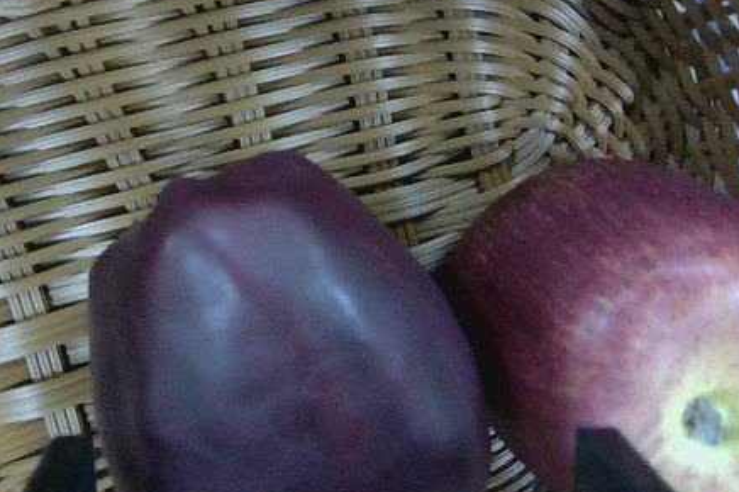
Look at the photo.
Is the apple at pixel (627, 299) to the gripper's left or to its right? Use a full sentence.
In this image, the apple at pixel (627, 299) sits on the gripper's right.
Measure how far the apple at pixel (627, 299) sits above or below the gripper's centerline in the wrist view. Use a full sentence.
In the tool frame, the up-or-down offset from the tool line to the apple at pixel (627, 299) is 3.2 centimetres up.
